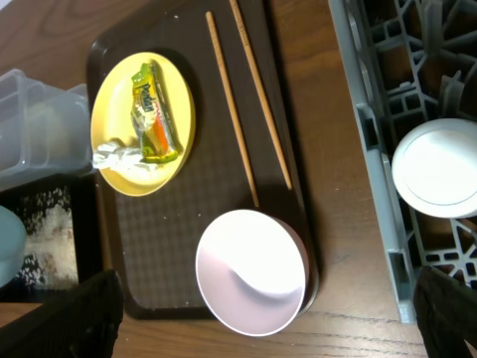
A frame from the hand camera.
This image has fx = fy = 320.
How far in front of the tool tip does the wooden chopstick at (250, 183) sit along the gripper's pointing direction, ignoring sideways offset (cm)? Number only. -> 24.5
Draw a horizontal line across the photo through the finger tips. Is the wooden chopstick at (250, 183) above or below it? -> Above.
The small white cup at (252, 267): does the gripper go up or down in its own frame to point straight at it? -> down
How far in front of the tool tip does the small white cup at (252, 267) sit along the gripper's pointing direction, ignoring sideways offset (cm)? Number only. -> 20.5
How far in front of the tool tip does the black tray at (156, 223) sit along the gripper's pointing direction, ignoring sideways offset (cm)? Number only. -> 28.7
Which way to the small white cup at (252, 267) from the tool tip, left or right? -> left
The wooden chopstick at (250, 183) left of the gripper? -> Yes.
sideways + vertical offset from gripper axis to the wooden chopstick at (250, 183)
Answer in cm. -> left by 1.4, down by 8.0
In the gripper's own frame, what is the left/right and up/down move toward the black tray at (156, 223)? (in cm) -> left by 14.1, down by 15.8
